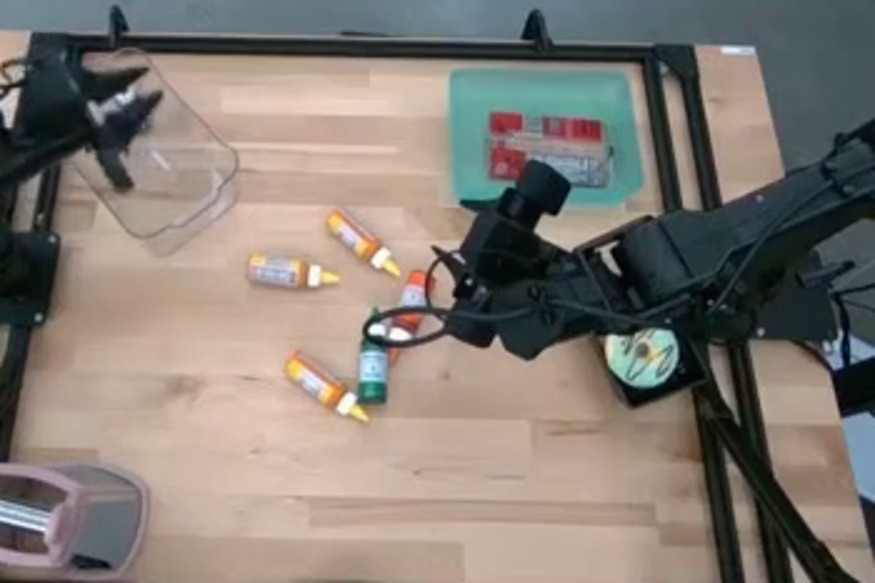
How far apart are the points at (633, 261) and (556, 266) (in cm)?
8.1
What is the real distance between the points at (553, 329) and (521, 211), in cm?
16.3
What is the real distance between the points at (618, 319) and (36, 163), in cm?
59.0
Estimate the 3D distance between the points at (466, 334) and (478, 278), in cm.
7.5
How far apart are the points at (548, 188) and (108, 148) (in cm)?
44.1
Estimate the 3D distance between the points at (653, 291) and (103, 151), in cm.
53.7
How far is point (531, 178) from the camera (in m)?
0.756
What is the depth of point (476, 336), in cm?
76.1
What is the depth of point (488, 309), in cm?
76.9
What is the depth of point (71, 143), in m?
0.840
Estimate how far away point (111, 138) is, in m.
0.831
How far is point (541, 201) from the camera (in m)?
0.755
